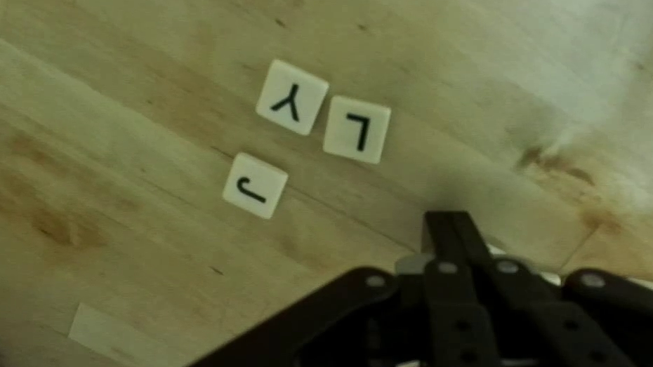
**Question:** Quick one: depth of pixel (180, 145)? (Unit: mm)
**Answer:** about 182 mm

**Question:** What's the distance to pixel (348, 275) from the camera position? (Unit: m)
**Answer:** about 0.122 m

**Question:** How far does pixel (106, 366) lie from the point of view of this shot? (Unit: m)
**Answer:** about 0.235 m

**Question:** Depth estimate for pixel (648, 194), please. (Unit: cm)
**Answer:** about 15.5 cm

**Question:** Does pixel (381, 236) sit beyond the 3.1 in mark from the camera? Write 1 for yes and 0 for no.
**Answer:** 1

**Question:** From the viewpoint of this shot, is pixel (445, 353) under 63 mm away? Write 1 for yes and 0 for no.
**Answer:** 0

